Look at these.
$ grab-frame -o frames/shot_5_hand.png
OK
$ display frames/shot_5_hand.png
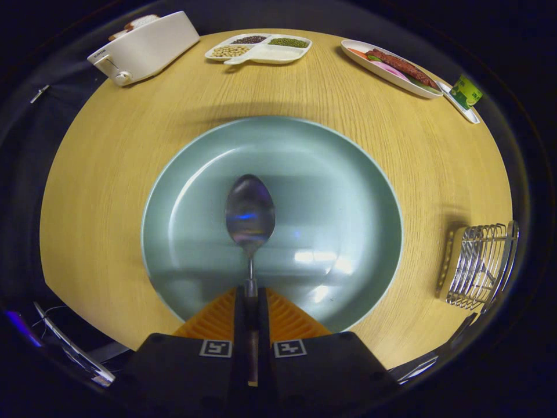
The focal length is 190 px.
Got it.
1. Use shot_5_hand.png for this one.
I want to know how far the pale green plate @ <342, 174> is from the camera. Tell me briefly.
Approximately 15.4cm.
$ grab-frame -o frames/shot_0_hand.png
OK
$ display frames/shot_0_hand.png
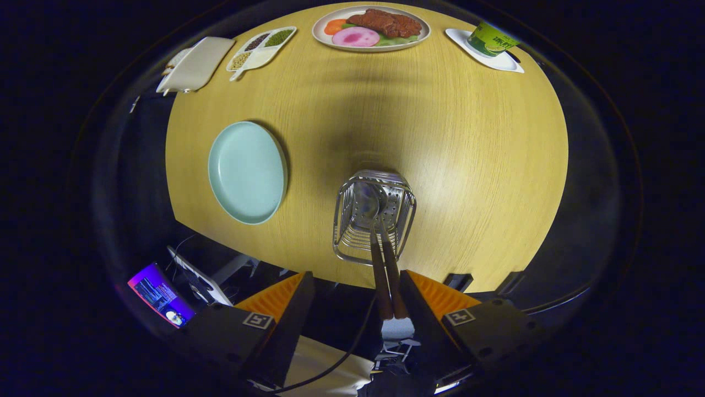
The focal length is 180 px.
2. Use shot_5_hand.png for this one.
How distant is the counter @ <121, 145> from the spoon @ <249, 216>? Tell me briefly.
Looks like 20.5cm.
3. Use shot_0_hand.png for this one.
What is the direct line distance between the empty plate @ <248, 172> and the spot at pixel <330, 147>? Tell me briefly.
roughly 17.0cm
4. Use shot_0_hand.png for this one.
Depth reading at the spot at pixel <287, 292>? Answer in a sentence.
I'd estimate 10.2cm.
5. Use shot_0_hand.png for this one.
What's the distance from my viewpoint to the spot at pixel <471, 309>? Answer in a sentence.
The camera is 6.4cm from the spot at pixel <471, 309>.
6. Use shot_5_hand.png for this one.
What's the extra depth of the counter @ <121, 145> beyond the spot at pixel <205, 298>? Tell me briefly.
Looks like 3.4cm.
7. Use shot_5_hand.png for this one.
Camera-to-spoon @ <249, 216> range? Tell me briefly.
Estimated at 13.5cm.
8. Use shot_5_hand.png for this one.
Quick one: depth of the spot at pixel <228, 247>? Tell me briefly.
Somewhere near 14.6cm.
